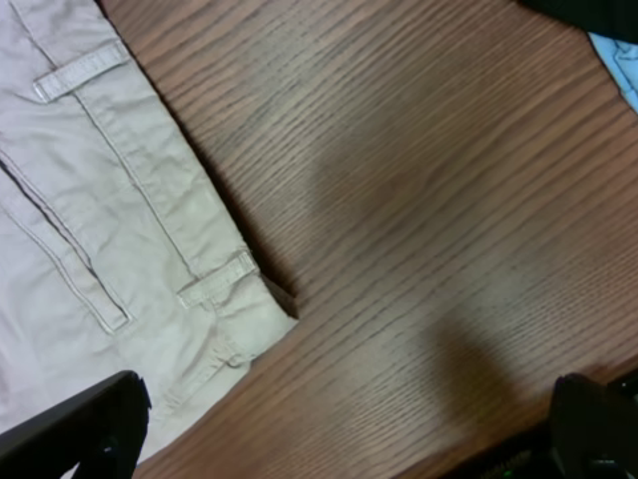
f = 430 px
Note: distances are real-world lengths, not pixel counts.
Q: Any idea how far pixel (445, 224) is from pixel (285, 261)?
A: About 10.8 centimeters.
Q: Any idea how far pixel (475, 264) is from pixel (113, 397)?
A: About 24.0 centimeters.
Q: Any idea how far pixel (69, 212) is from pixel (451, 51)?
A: About 24.8 centimeters.
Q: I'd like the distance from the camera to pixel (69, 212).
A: About 27.3 centimeters.
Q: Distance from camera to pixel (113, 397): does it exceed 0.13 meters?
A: Nope.
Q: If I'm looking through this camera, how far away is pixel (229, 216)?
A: About 25.7 centimeters.
